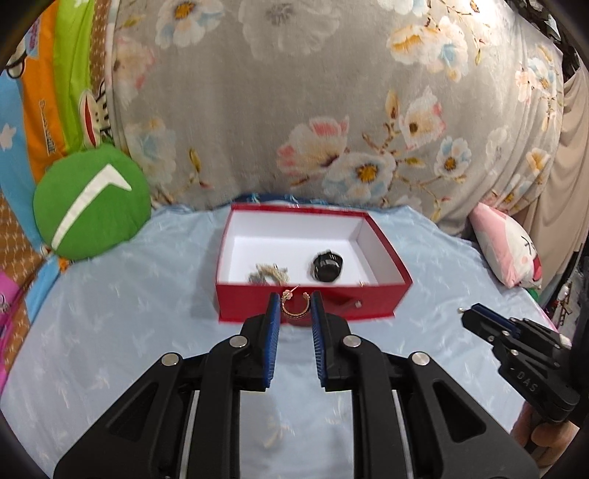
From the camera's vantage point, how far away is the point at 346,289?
0.331 m

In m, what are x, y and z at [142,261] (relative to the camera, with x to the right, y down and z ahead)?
(-0.340, 0.051, 0.422)

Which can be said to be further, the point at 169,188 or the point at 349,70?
the point at 169,188

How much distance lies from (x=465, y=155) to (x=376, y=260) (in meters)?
0.520

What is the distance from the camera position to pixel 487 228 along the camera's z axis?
1.947 feet

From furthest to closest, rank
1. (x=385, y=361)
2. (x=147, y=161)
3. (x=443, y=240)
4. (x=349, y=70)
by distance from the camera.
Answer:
(x=443, y=240) → (x=147, y=161) → (x=349, y=70) → (x=385, y=361)

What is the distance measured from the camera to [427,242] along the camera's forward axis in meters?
0.629

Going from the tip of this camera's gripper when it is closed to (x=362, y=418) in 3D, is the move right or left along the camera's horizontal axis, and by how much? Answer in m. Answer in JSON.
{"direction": "right", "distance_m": 0.018}

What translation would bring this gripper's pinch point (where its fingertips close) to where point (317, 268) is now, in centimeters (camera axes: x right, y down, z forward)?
(4.5, 2.4, 31.2)

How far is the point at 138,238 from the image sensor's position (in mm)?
493

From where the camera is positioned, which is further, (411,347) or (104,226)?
(104,226)

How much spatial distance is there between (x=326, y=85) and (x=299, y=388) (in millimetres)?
586

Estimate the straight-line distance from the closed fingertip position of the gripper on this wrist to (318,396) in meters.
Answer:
0.223

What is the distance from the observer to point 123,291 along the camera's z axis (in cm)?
34.4

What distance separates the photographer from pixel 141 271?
400 millimetres

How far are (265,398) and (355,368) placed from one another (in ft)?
0.826

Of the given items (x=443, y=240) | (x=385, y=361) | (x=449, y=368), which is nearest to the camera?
(x=385, y=361)

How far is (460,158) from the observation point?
574 millimetres

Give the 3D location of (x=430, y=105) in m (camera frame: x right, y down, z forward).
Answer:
(0.381, -0.374, 0.466)

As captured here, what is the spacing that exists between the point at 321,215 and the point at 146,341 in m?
0.450

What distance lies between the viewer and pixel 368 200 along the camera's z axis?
69.0cm

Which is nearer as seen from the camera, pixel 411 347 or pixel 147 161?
pixel 411 347

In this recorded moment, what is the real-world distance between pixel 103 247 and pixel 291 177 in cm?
54.0

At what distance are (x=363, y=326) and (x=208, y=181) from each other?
0.519 meters

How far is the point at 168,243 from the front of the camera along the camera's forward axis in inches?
18.88

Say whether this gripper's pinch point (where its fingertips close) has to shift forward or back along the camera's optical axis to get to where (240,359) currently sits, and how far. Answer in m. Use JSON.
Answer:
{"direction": "back", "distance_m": 0.059}

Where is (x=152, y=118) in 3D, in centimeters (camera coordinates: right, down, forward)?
(-35.6, -30.3, 42.8)
